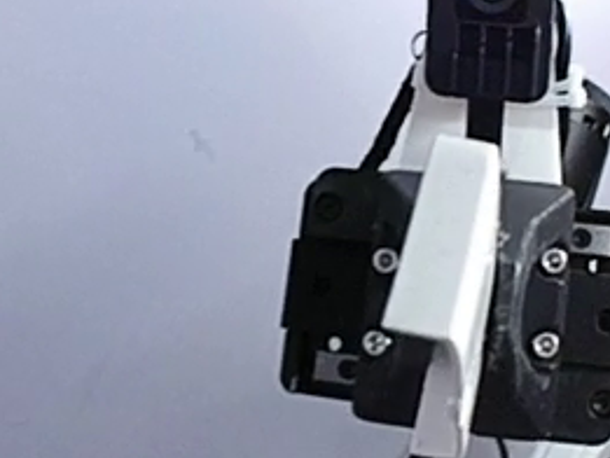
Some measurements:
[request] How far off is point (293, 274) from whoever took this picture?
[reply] It's 230 millimeters away.
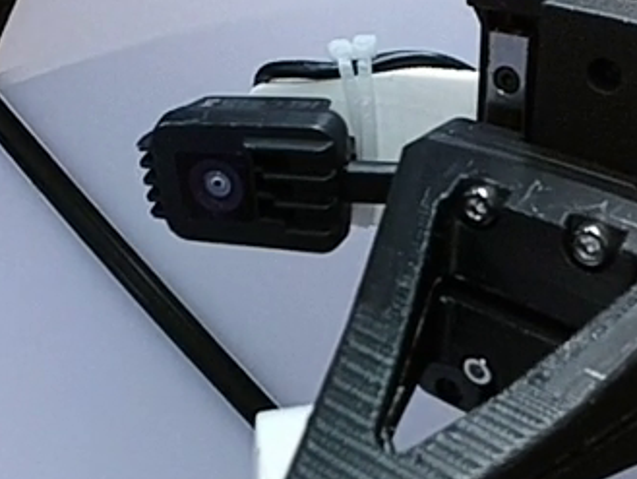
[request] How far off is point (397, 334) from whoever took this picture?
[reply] It's 97 millimeters away.
